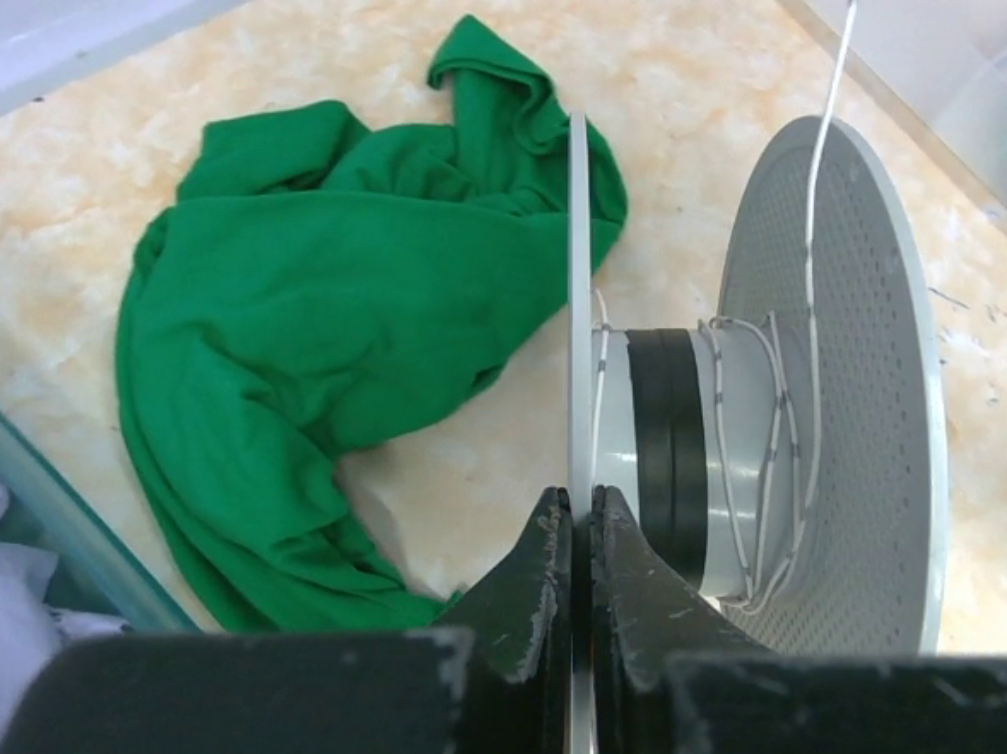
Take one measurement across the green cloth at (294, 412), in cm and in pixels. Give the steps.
Actual size ≈ 31.0 cm
Edges: (214, 615), (441, 47)
Size in pixels = √((441 - 214)² + (615 - 47)²) = 612 px
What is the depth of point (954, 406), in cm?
39.7
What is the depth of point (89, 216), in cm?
37.8
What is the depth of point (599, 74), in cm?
43.0
